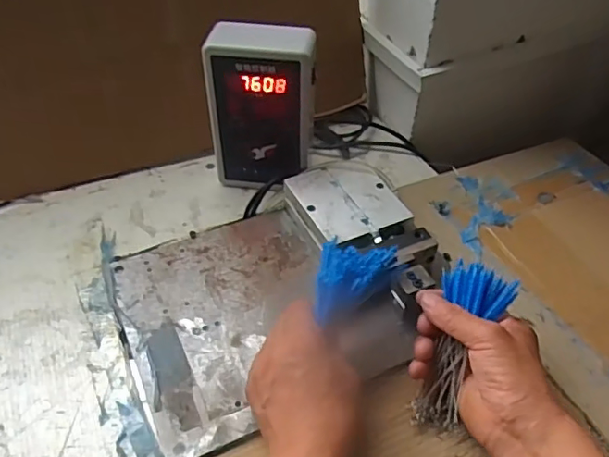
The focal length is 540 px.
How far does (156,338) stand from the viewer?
19.11 inches

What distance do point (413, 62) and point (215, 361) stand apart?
42.4 centimetres

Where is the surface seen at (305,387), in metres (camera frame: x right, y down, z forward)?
(0.001, 0.111, 0.377)

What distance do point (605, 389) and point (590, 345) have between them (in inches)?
1.74

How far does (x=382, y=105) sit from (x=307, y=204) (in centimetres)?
27.6

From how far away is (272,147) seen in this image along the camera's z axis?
610 millimetres

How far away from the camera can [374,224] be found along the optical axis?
540mm

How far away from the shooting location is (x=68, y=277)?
55.0cm

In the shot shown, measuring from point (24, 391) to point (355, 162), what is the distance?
394 millimetres

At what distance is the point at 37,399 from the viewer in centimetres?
45.3

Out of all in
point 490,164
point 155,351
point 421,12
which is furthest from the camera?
point 490,164

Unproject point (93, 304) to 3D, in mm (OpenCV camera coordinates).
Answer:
(-204, 74, 523)

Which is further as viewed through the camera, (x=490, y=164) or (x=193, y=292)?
(x=490, y=164)

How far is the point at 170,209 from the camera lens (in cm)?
62.7

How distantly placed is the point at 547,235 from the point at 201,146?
427 mm

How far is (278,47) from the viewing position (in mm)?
528

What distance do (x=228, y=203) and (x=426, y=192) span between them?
237 mm

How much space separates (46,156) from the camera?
2.130ft

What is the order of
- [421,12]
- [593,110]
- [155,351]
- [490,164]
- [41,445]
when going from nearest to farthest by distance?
[41,445] → [155,351] → [421,12] → [490,164] → [593,110]

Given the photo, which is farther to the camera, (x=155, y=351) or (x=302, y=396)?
(x=155, y=351)

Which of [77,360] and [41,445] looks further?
[77,360]

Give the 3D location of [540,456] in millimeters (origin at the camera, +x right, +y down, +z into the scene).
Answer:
(157, 152, 359)

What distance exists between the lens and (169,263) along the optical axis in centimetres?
55.2
